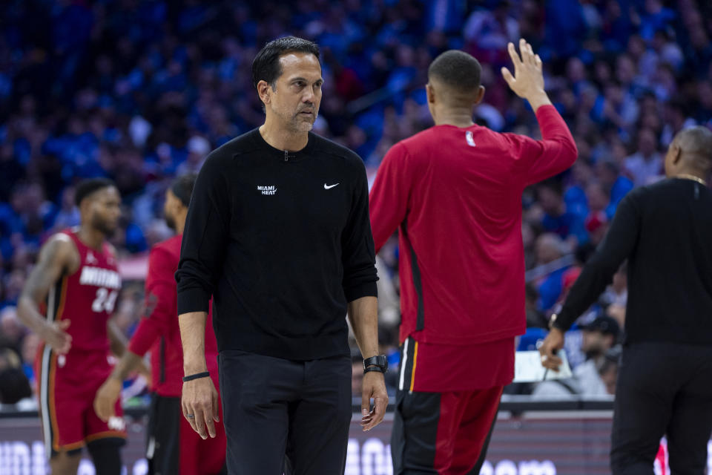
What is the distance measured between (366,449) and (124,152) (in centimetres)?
1833

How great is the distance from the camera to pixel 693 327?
9.67 m

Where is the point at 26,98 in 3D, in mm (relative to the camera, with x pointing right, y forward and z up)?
(-5916, 35250, 2496)

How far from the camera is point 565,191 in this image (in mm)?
23187

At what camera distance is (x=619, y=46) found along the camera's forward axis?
27.3 m

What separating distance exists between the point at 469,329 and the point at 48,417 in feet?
14.9

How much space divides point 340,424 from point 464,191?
236 centimetres

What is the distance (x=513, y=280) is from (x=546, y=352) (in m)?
0.81

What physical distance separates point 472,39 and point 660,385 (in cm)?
1896

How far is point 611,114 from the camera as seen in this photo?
24.3 m

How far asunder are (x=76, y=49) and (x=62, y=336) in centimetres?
2492

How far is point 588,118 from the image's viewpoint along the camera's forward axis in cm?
2436

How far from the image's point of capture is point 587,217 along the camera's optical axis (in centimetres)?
2123

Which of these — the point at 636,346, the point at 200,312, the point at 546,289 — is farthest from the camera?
the point at 546,289

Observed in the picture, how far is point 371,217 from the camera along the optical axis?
909 cm

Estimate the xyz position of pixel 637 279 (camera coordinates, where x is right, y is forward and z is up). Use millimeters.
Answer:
(1426, 9953, -212)

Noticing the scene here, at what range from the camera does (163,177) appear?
31.0m

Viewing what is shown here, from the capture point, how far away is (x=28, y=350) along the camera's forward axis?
66.0 ft

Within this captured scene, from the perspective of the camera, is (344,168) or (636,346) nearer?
(344,168)

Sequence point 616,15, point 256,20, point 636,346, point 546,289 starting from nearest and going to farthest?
point 636,346 → point 546,289 → point 616,15 → point 256,20

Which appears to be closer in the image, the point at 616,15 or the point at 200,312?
the point at 200,312

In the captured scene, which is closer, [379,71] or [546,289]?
[546,289]

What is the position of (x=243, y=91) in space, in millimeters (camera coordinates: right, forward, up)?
(-1891, 33062, 2453)
